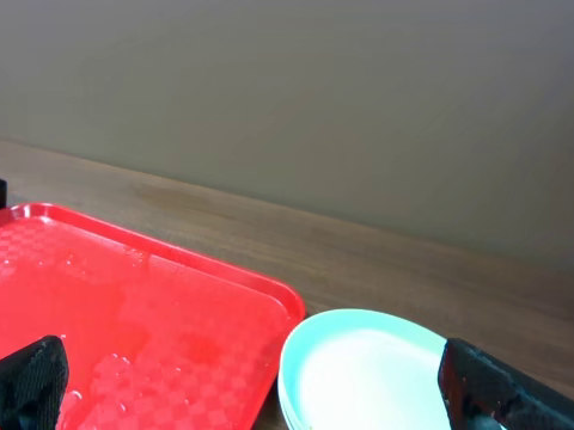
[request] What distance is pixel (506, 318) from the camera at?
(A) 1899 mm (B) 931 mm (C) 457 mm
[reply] C
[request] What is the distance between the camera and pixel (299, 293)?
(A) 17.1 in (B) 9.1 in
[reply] A
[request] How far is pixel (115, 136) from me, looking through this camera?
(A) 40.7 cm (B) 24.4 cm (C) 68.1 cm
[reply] C
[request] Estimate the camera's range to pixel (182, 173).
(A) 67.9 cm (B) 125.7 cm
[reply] A
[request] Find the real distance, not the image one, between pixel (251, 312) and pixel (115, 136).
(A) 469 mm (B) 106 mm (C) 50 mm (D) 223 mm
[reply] A
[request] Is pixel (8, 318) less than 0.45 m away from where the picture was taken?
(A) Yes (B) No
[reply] A
